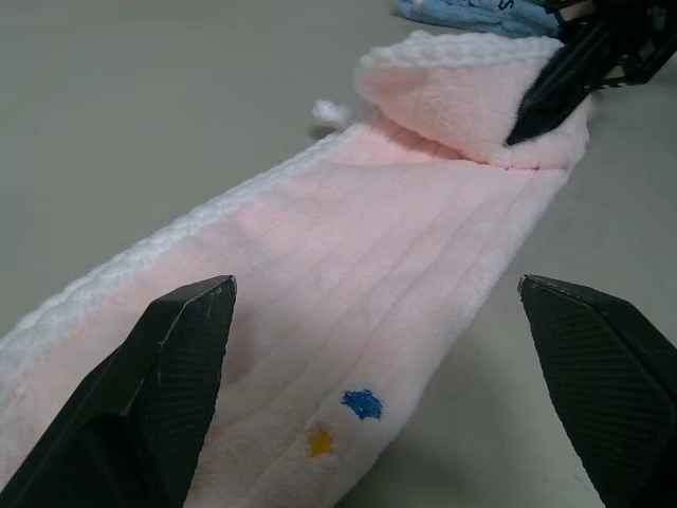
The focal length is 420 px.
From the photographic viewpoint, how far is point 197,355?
0.258 ft

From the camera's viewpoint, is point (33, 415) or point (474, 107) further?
point (474, 107)

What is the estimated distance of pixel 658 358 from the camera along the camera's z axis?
6.3cm

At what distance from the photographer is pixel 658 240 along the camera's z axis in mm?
182

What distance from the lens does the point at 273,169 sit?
210 mm

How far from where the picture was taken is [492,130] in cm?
20.7

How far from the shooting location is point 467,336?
0.142 meters

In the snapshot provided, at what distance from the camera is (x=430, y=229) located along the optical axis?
17.7 cm

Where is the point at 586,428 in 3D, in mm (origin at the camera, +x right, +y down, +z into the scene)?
(46, 32, 76)

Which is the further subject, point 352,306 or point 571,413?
point 352,306

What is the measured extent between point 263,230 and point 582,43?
179 mm

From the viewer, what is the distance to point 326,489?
0.106 meters

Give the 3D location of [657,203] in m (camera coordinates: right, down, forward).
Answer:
(0.156, -0.026, 0.203)

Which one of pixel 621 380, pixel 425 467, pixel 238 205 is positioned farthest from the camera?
pixel 238 205

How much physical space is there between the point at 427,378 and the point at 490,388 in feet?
0.064

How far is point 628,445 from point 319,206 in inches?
5.63

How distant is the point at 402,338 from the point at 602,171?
162mm

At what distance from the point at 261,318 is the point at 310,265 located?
0.030m

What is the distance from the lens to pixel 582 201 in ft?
0.661

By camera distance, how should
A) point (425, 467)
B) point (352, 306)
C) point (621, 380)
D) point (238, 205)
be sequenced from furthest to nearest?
point (238, 205) → point (352, 306) → point (425, 467) → point (621, 380)

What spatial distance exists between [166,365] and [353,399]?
0.070 m

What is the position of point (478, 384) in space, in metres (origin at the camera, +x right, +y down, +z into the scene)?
(0.043, 0.040, 0.130)

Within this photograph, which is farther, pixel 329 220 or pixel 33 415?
pixel 329 220
